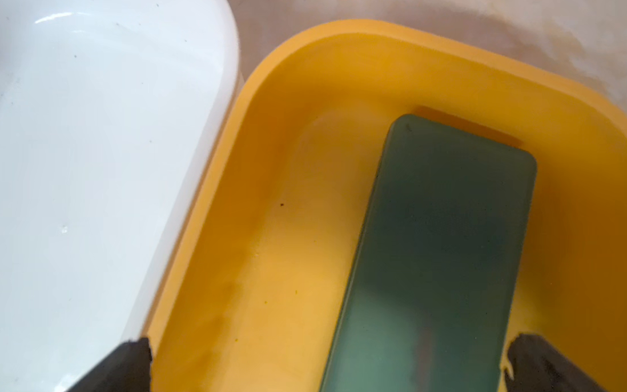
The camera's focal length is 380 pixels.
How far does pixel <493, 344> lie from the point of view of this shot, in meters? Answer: It's 0.168 m away.
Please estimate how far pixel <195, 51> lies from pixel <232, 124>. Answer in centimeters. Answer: 8.9 cm
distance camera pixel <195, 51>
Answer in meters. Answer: I'd say 0.207 m.
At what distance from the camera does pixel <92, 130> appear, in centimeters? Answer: 21.1 cm or so.
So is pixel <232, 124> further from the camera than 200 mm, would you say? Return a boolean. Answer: false
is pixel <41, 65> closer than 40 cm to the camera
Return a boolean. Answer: true
